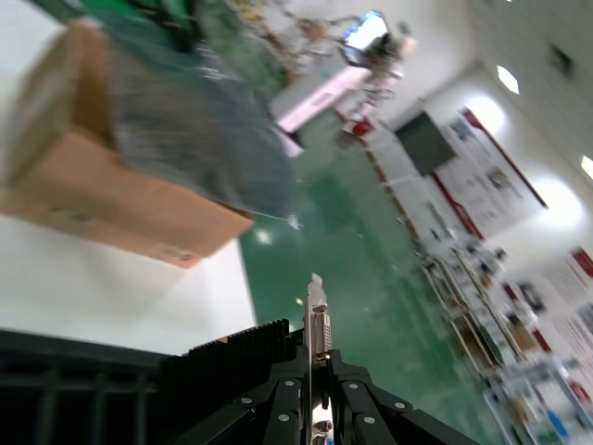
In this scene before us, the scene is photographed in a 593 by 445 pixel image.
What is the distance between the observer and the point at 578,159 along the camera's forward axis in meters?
6.27

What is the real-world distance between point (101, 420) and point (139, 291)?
0.890ft

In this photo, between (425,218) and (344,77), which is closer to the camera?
(344,77)

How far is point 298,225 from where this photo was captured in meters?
3.13

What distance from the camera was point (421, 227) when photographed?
7.20m

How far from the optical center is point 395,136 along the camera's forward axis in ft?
26.15

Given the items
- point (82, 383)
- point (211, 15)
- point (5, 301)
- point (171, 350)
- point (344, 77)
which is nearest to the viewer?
point (82, 383)

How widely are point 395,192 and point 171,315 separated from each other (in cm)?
743.1

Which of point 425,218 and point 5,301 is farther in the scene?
point 425,218

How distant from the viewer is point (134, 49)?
35.5 centimetres

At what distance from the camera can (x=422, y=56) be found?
7336 mm

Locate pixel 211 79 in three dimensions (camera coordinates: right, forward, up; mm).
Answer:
(-79, 330, 133)

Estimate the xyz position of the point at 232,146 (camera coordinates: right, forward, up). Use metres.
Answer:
(-0.063, 0.346, 0.074)

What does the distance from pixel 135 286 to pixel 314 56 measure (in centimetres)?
600.4

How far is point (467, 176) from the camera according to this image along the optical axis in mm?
7199

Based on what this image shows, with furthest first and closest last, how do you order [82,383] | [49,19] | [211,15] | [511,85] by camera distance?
[511,85] → [211,15] → [49,19] → [82,383]

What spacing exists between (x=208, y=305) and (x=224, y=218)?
7.26 inches

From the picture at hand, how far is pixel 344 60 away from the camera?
3008mm

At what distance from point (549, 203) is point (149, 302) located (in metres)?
7.59

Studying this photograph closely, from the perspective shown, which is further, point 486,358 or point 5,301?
point 486,358

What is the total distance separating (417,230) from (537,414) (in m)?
3.50

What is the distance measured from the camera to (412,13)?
6.62 m

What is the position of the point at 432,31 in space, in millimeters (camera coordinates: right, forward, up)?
(2588, 6961, 3753)
